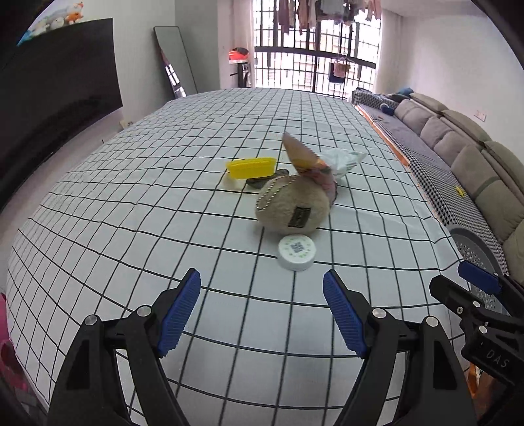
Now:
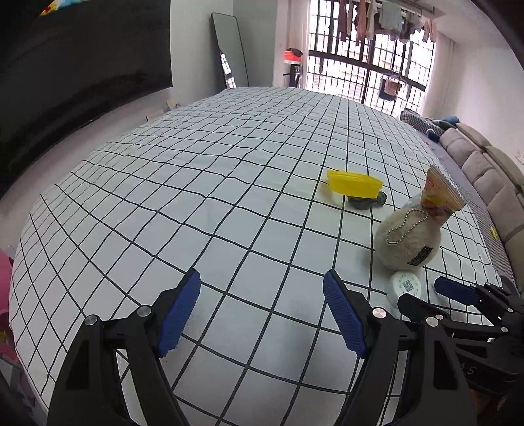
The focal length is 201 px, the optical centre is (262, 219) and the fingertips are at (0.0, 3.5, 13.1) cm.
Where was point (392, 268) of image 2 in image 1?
[281, 233]
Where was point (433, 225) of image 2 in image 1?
[305, 186]
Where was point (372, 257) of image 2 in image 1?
[263, 227]
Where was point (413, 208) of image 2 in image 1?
[283, 175]
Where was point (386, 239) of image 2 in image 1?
[257, 207]
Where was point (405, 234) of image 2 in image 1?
[270, 199]
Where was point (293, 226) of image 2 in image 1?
[195, 213]
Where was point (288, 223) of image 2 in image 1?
[192, 211]
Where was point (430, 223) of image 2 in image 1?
[300, 185]
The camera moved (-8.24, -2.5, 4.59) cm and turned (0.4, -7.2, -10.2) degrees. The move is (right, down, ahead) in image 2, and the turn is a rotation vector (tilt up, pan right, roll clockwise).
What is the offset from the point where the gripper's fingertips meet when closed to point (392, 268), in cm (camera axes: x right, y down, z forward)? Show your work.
Match in image 1: (281, 233)
Lens distortion: too large to triangulate
Depth by eye ≈ 15.5 cm
Right of the camera ≈ 12.1 cm
Down from the camera ≈ 4.6 cm
From the fingertips = (right, down, depth) - fingertips = (12.1, 4.6, 15.5) - (0.0, 3.5, 13.1) = (12.1, 1.1, 2.4) cm
Between the fingers? no
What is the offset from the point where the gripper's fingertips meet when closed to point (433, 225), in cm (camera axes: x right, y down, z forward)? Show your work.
Match in image 1: (305, 186)
Lens distortion: too large to triangulate
Depth by eye ≈ 12.7 cm
Right of the camera ≈ 14.7 cm
Down from the camera ≈ 0.5 cm
From the fingertips = (right, down, depth) - fingertips = (14.7, 0.5, 12.7) - (0.0, 3.5, 13.1) = (14.7, -3.0, -0.4) cm
Between the fingers? no
